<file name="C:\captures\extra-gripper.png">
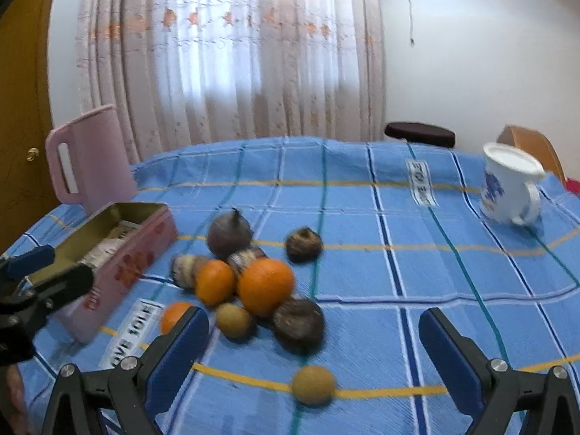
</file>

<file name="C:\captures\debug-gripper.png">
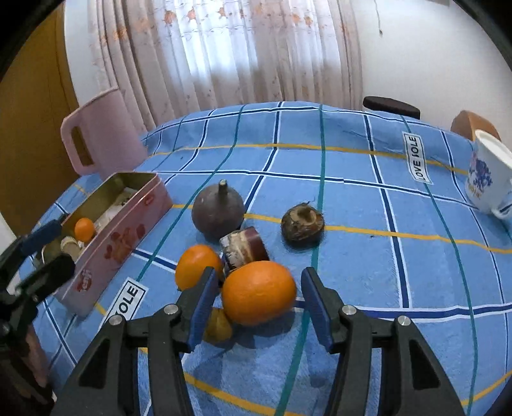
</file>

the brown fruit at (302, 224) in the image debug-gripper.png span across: 0.038 meters.
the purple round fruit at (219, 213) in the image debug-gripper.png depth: 0.162 meters.
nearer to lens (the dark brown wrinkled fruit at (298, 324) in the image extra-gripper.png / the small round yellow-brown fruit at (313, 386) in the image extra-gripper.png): The small round yellow-brown fruit.
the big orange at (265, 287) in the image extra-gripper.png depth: 0.178 meters.
